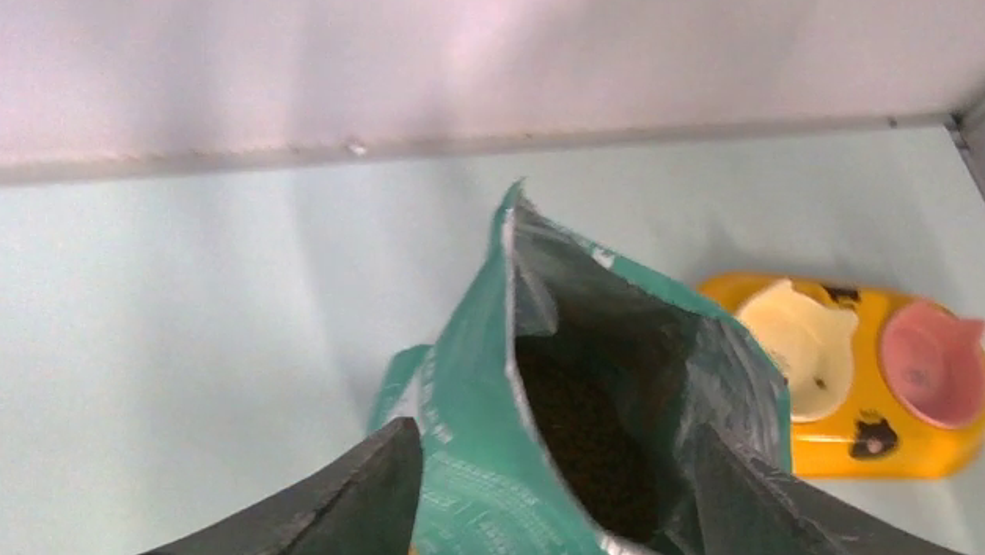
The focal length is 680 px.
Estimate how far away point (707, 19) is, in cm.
62.8
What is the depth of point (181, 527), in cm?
49.9
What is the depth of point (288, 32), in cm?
51.8
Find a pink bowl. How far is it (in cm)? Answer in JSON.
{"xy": [933, 368], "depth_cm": 71.4}
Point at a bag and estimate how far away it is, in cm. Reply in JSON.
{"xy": [574, 511], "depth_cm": 21.9}
